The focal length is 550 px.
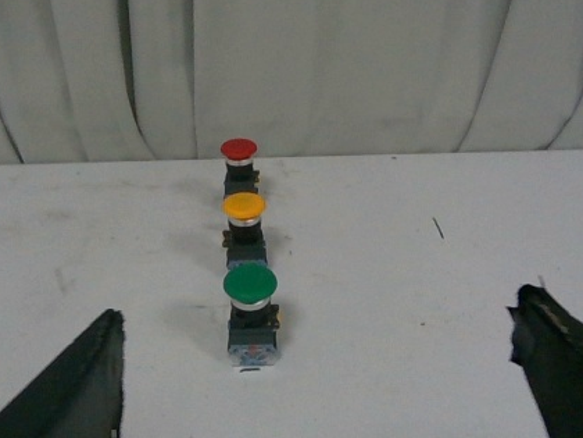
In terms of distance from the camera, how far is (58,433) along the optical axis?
0.072m

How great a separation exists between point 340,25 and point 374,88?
89mm

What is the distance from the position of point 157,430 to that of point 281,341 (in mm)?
119

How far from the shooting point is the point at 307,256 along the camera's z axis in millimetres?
544

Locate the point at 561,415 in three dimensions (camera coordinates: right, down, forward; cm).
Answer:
(4.2, 3.0, 9.1)

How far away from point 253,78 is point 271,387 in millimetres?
359

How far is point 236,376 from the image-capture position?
0.423 metres

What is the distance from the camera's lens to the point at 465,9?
0.595 m

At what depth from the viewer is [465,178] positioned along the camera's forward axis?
67.2cm

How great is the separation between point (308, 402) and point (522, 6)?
1.509 ft

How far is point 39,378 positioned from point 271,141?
2.055 ft

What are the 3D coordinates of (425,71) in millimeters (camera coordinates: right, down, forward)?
(153, -169, 636)

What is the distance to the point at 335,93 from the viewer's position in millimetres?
649

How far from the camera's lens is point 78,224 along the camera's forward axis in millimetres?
585

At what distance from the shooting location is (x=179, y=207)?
61.5 centimetres

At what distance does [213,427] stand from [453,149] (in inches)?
18.94

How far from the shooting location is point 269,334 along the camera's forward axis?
409 millimetres

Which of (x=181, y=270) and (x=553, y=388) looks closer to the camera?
(x=553, y=388)

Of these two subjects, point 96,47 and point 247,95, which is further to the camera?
point 247,95

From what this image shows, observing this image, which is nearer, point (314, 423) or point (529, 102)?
point (314, 423)

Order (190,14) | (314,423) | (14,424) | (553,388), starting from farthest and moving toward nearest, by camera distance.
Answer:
1. (190,14)
2. (314,423)
3. (553,388)
4. (14,424)

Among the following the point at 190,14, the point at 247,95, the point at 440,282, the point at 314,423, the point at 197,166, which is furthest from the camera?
the point at 197,166

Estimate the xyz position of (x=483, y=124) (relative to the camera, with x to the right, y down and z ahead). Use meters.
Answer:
(0.235, -0.117, 0.689)
